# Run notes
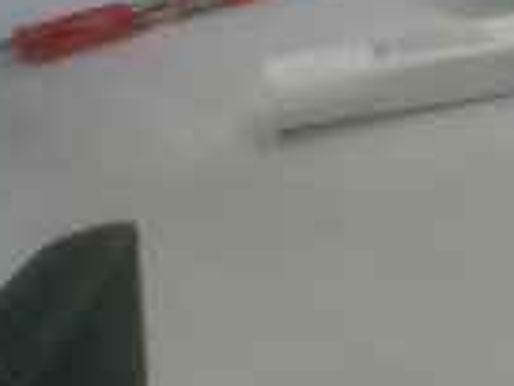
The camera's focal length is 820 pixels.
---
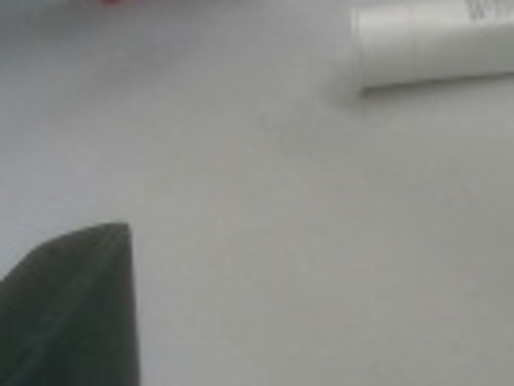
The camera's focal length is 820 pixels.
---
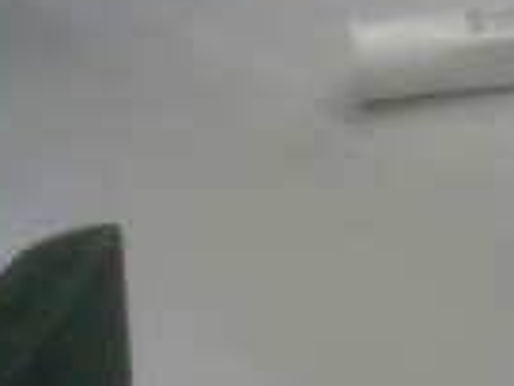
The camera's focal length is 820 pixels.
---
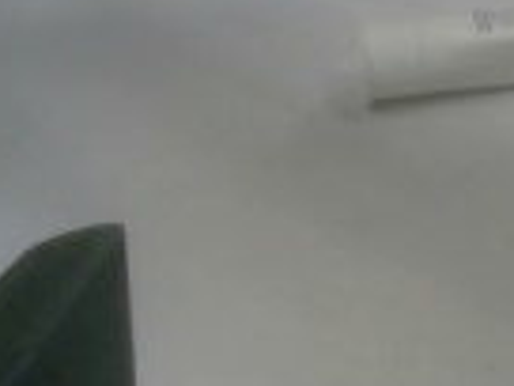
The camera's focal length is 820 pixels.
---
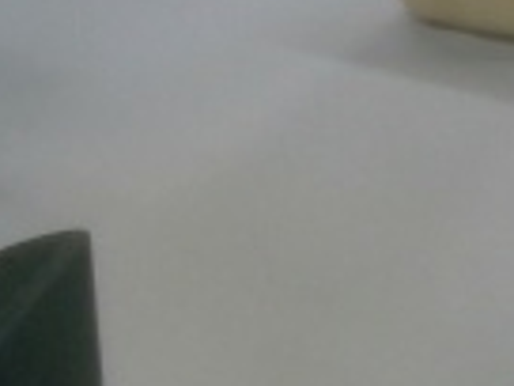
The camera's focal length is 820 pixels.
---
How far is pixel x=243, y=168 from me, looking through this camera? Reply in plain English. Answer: Close to 28.9 cm.
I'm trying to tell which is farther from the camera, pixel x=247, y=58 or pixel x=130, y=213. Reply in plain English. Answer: The farther one is pixel x=247, y=58.
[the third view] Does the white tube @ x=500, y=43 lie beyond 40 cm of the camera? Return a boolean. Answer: False
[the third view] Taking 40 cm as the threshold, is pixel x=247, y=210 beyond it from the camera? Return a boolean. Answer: False
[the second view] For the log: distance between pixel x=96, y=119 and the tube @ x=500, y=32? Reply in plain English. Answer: It's about 13.2 cm.
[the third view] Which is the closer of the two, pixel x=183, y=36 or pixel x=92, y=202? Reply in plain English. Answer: The nearer one is pixel x=92, y=202.
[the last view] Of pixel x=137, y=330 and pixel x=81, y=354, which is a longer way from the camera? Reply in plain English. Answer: Pixel x=137, y=330, I'd say.
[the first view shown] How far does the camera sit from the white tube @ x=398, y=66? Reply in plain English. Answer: The depth is 25.7 cm.
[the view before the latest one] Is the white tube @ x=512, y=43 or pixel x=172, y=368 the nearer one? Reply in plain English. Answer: That's pixel x=172, y=368.
